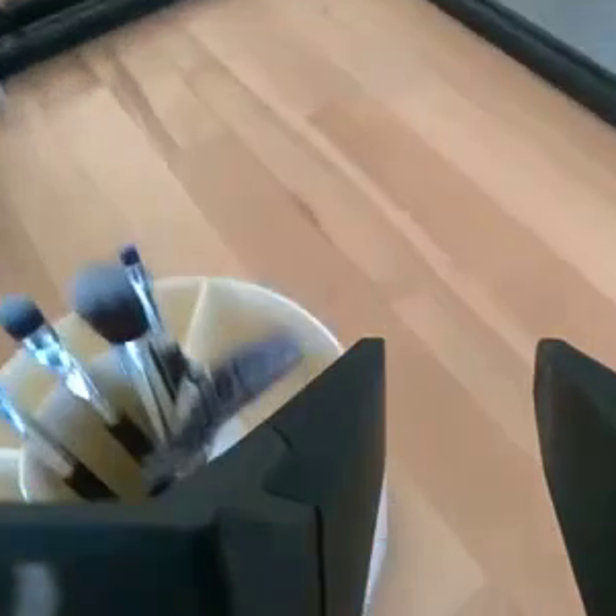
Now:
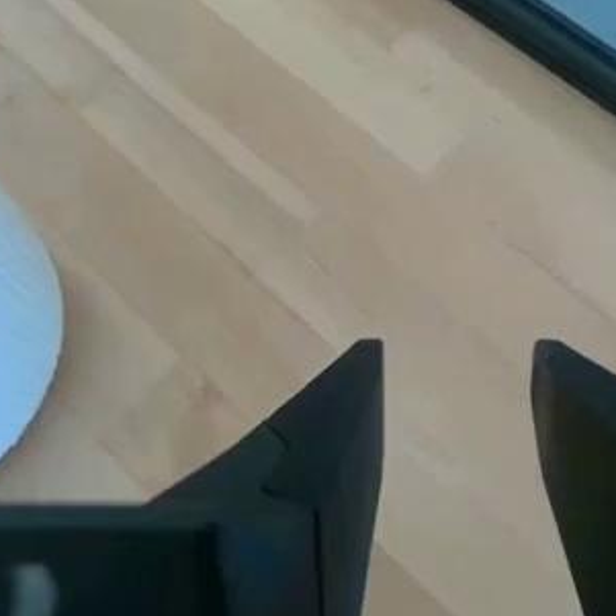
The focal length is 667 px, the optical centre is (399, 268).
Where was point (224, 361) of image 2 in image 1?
[530, 586]
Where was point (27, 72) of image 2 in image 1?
[349, 263]
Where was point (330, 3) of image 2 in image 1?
out of view
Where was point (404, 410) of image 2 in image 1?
out of view
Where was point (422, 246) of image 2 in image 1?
out of view
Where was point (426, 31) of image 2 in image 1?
out of view
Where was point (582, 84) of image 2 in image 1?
out of view
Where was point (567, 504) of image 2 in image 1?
on the gripper
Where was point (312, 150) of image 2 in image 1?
out of view
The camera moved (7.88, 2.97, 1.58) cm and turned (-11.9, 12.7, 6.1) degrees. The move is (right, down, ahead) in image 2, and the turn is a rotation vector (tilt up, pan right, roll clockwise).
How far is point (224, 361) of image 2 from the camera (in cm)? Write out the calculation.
Same point in image 1: (530, 586)
Lens distortion: small
With the camera's turn undone = (530, 586) rotated by (11.9, -12.7, -6.1) degrees = (399, 418)
Parallax in x = 399 - 224 = 175 px
Pixels from centre = 399 - 399 = 0 px
Depth = (focal length · move right - pixels from centre · move ahead) / parallax = (667 · 7.88 - 0 · 1.58) / 175 = (5255.96 - 0) / 175 = 5255.96 / 175 = 30.0 cm
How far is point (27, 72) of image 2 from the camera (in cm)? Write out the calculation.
Same point in image 1: (349, 263)
Lens distortion: small
With the camera's turn undone = (349, 263) rotated by (11.9, -12.7, -6.1) degrees = (184, 133)
Parallax in x = 184 - 27 = 157 px
Pixels from centre = 184 - 399 = -215 px
Depth = (focal length · move right - pixels from centre · move ahead) / parallax = (667 · 7.88 - (-215) · 1.58) / 157 = (5255.96 - (-339.7)) / 157 = 5595.66 / 157 = 35.6 cm
